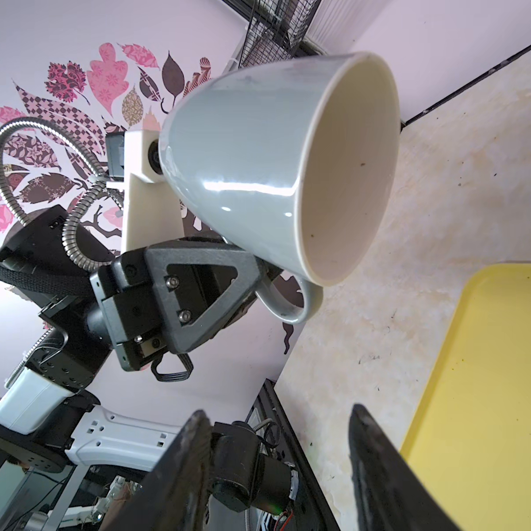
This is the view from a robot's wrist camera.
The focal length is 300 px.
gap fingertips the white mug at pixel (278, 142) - 84 mm
